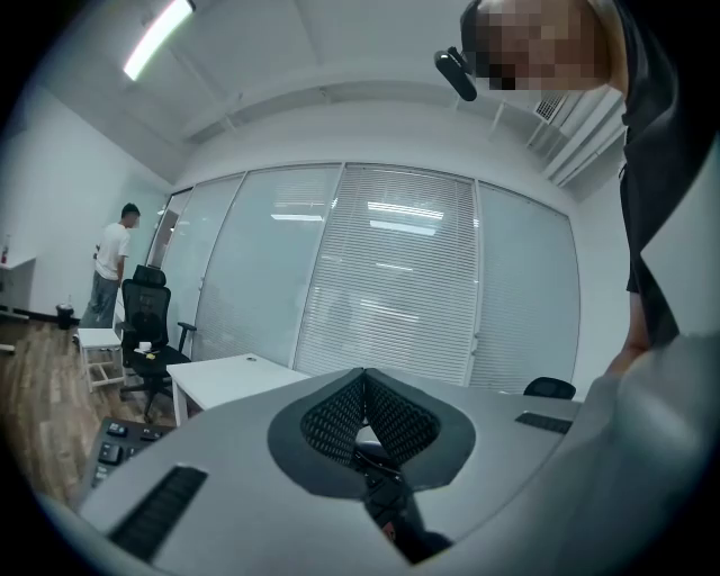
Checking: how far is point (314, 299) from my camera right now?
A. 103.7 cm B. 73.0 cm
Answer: A. 103.7 cm
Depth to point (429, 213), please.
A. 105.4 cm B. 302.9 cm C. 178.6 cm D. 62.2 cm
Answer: A. 105.4 cm
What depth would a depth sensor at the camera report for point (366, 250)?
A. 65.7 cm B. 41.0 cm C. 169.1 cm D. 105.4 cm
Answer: D. 105.4 cm
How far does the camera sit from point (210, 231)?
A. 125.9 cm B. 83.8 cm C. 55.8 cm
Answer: A. 125.9 cm
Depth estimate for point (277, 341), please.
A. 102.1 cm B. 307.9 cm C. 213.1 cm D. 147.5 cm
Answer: A. 102.1 cm
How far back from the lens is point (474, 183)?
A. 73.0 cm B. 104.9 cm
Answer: B. 104.9 cm
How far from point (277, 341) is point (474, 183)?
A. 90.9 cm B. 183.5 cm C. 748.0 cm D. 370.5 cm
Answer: B. 183.5 cm
